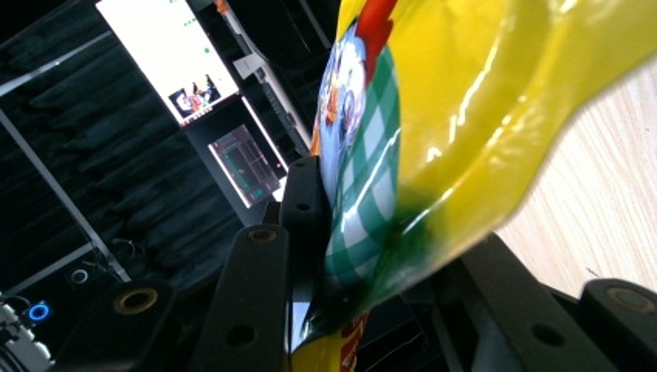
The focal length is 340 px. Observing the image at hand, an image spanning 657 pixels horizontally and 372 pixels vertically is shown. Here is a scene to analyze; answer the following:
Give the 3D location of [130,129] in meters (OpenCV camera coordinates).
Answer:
(-1.275, -0.367, 2.160)

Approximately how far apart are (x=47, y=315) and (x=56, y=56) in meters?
1.671

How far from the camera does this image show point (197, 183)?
2261 mm

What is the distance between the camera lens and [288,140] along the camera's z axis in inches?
72.53

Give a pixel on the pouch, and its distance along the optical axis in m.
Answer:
(465,117), 0.051 m

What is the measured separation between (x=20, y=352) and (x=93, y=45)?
1956 mm

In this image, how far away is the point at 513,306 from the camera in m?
0.057

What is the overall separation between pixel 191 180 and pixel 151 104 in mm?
543

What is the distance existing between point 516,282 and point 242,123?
5.936ft

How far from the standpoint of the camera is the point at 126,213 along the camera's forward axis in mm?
2231

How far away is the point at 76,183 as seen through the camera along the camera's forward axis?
2.163 m

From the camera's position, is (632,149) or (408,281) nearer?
(408,281)

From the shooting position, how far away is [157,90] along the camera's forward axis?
167.9 cm

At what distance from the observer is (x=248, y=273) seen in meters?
0.065

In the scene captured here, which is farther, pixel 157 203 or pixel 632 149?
pixel 157 203

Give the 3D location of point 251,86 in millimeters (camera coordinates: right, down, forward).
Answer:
(-403, -528, 1769)

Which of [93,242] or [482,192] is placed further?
[93,242]

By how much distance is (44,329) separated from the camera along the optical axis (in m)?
2.212
